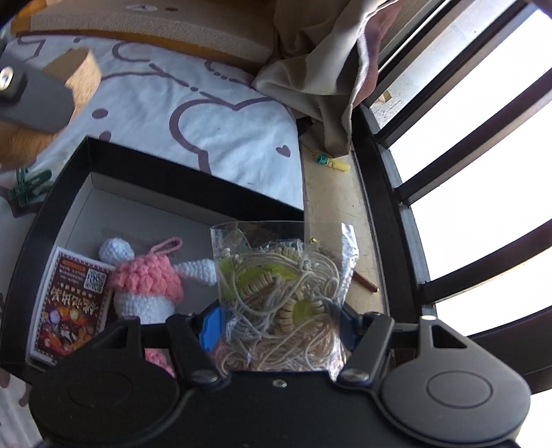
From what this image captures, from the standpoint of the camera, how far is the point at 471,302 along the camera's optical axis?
24.6 cm

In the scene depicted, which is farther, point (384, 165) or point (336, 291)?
point (384, 165)

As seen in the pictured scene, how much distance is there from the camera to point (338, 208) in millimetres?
440

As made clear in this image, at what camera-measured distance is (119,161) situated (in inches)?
6.61

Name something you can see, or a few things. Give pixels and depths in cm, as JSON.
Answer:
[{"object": "black box", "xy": [145, 162], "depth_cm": 17.2}, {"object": "pink knitted toy", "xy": [145, 279], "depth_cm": 14.6}]

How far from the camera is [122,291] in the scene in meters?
0.140

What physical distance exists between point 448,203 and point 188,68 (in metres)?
0.449

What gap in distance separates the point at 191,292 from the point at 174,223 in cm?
6.5

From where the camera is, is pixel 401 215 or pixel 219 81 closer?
pixel 401 215

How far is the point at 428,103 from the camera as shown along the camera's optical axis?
1.012 ft

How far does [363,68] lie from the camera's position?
32.1 cm

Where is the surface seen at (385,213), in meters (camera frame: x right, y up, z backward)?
(0.149, 0.036, -0.346)

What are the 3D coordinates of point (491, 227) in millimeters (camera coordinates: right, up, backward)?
(248, 14, -229)

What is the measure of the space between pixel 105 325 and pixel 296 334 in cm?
13.6

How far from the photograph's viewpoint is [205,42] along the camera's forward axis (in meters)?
0.338

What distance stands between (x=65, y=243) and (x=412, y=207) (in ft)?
1.394

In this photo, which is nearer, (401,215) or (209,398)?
(209,398)

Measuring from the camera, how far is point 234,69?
394 millimetres
